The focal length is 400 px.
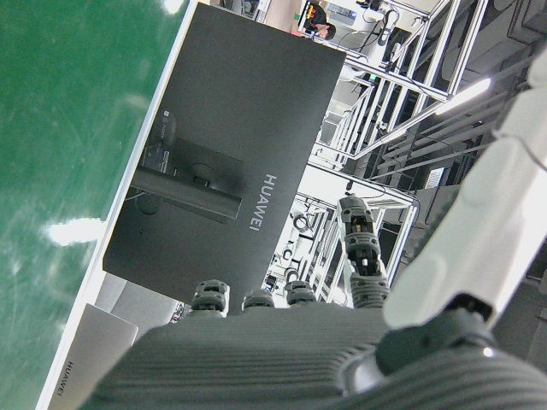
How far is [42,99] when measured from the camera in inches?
6.01

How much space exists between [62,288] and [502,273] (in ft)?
0.776

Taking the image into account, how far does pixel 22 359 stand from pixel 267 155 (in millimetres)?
481

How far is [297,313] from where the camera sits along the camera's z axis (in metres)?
0.100

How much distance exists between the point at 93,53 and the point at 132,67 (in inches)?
1.69

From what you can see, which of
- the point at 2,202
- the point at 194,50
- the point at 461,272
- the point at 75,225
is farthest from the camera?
the point at 194,50

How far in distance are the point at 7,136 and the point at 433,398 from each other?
0.508 ft

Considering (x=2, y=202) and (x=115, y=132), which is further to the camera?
(x=115, y=132)

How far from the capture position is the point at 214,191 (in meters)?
0.617

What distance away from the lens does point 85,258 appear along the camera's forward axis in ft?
0.823

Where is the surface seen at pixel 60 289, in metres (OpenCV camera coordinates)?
(-0.125, 0.048, 0.231)

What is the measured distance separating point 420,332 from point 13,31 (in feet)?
0.479

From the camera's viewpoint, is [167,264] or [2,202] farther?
[167,264]

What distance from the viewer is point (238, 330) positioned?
0.092 m

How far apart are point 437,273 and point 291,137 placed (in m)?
0.575

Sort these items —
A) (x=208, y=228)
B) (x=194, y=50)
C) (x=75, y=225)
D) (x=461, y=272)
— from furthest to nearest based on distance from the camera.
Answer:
1. (x=208, y=228)
2. (x=194, y=50)
3. (x=75, y=225)
4. (x=461, y=272)

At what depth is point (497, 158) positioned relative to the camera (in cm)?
7.1

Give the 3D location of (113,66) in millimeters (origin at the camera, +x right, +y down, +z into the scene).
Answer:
(-80, -71, 197)

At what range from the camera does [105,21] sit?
17.6cm

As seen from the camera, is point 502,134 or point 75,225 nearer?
point 502,134

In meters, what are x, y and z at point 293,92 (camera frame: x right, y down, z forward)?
(0.029, -0.178, 0.612)

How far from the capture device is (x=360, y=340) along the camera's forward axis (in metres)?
0.085

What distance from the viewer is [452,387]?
0.060 meters
